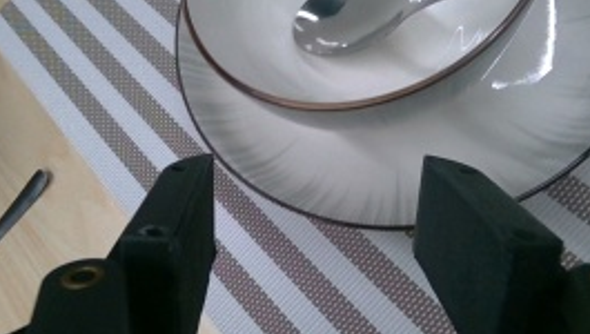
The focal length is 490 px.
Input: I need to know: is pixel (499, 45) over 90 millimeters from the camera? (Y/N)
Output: Y
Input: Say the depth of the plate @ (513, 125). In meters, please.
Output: 0.182 meters
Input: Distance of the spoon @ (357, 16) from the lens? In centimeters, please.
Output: 18.6 centimeters
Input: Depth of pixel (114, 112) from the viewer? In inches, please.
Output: 9.8 inches
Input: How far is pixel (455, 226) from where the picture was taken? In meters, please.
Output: 0.086 meters
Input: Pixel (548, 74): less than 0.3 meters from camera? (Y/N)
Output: Y
